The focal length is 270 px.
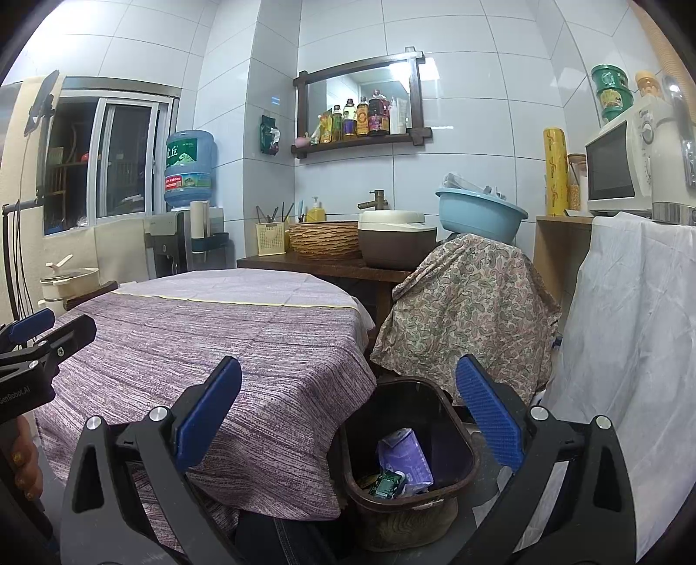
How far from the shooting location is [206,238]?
3.503 feet

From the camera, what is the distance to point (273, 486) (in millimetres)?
230

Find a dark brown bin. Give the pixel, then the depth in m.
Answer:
[461,443], 0.362 m

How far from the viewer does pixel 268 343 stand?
382mm

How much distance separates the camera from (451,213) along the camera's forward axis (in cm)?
83.8

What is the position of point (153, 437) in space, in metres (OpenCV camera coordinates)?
(-0.054, 0.043, 0.050)

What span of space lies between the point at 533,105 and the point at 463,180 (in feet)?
2.141

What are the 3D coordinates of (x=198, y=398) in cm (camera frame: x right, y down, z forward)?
(-5.0, 4.0, 7.3)

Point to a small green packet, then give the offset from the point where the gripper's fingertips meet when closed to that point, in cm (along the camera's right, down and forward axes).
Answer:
(385, 485), offset (7.1, 36.4, 28.0)

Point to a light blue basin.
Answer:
(479, 217)

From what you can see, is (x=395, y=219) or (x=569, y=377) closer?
(x=569, y=377)

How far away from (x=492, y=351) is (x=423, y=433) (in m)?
0.357

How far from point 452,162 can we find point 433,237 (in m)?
0.481

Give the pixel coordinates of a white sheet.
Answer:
[631,348]

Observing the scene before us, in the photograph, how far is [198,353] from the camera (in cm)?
33.5

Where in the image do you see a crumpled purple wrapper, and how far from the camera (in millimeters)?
(407,459), 500 millimeters

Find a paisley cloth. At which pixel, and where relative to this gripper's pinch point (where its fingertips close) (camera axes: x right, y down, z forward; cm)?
[466, 309], offset (35.7, 5.0, 63.0)

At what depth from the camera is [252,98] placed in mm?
1054

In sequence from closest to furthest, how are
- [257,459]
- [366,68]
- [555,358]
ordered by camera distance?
[257,459] → [555,358] → [366,68]

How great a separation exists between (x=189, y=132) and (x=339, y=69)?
0.874m

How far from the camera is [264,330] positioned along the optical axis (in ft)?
1.387

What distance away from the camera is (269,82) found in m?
1.125
